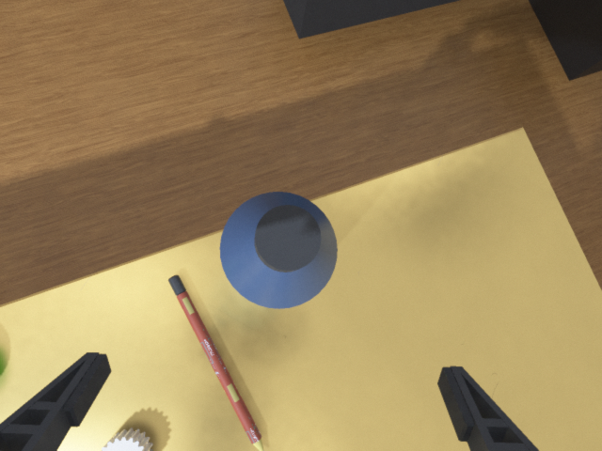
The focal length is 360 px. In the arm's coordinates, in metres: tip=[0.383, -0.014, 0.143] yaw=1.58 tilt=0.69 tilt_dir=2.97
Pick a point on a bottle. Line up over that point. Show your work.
Bottle: at (279, 249)
Where the gripper would land if it went straight down: (255, 319)
Offset right in the image ~ 0.004 m
Offset up in the image ~ 0.039 m
Image right, in the arm's axes = (cos(yaw), sin(yaw)) = (cos(1.58), sin(1.58)) = (-0.009, 1.000)
Image up, in the arm's axes = (-sin(yaw), cos(yaw)) = (-1.000, -0.009)
Move = offset right * image right + offset up * image up = 0.004 * (-0.009, 1.000) + 0.039 * (-1.000, -0.009) = (-0.039, 0.004) m
Goal = tip + move = (0.383, -0.014) + (-0.039, 0.004) = (0.344, -0.010) m
Distance to move = sqrt((-0.039)**2 + 0.004**2) = 0.039 m
Lined up already (within 0.02 m)? 0.039 >= 0.02, so no
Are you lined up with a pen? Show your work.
Pen: at (216, 362)
Where the gripper would land if it went straight down: (255, 319)
Offset right in the image ~ -0.027 m
Offset up in the image ~ -0.031 m
Image right, in the arm's axes = (cos(yaw), sin(yaw)) = (cos(1.58), sin(1.58)) = (-0.009, 1.000)
Image up, in the arm's axes = (-sin(yaw), cos(yaw)) = (-1.000, -0.009)
Move = offset right * image right + offset up * image up = -0.027 * (-0.009, 1.000) + (-0.031) * (-1.000, -0.009) = (0.031, -0.027) m
Goal = tip + move = (0.383, -0.014) + (0.031, -0.027) = (0.414, -0.041) m
Distance to move = sqrt(0.031**2 + (-0.027)**2) = 0.041 m
Lined up (within 0.02 m)? 0.041 >= 0.02, so no
